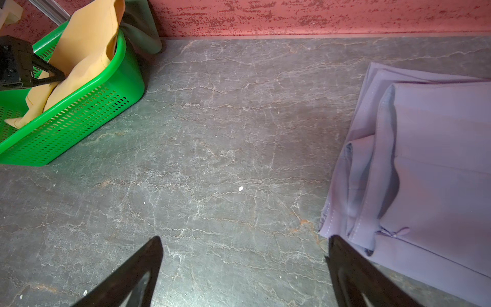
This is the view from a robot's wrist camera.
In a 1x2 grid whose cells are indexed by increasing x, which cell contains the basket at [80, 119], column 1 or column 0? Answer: Column 0
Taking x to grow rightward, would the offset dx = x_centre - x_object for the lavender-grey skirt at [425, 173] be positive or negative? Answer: Negative
